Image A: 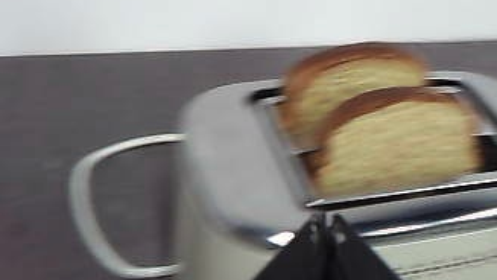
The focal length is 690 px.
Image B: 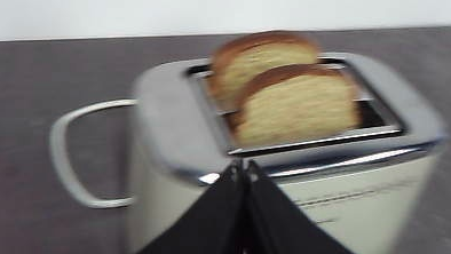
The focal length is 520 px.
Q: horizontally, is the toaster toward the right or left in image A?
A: right
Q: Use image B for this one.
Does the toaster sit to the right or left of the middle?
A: right
